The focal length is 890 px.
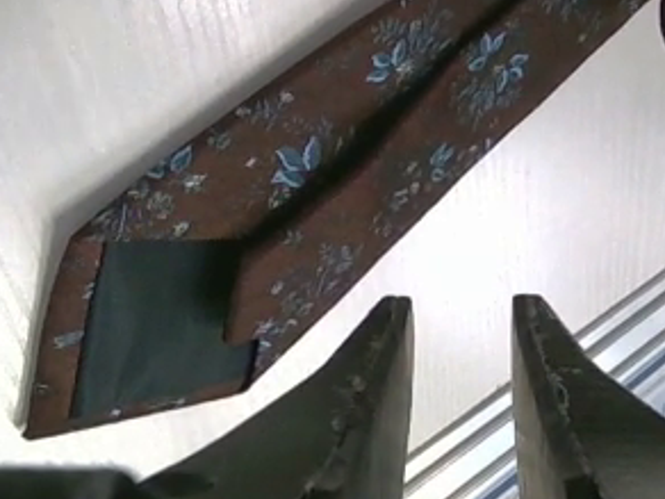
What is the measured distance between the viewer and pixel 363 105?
22.8cm

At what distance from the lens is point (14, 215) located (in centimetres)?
19.3

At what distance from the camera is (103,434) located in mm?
237

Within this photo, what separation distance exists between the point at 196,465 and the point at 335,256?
0.162m

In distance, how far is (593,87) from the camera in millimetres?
285

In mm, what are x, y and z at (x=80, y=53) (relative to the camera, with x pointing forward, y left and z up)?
(182, 50, 39)

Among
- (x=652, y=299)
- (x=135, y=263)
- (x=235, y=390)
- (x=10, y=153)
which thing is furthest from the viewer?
(x=652, y=299)

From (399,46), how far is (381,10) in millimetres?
12

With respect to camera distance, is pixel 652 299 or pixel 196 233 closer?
pixel 196 233

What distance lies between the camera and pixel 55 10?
6.89 inches

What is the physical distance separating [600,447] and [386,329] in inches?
1.85

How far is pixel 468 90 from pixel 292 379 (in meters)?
0.101

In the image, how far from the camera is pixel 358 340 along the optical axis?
12.0 centimetres

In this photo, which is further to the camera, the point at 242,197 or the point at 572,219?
the point at 572,219

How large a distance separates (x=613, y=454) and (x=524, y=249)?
23.7 cm

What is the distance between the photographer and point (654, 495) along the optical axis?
6.6 centimetres

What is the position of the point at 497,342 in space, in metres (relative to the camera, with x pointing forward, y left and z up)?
(0.330, -0.062, -0.036)

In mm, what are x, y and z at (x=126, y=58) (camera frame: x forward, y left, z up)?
(188, 42, 40)

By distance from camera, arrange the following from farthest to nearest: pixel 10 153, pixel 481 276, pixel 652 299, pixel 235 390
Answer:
pixel 652 299, pixel 481 276, pixel 235 390, pixel 10 153

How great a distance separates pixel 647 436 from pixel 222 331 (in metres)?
0.164

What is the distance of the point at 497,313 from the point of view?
1.051ft

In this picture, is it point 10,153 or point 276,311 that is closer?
point 10,153

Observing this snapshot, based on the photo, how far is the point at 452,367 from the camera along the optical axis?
12.64 inches
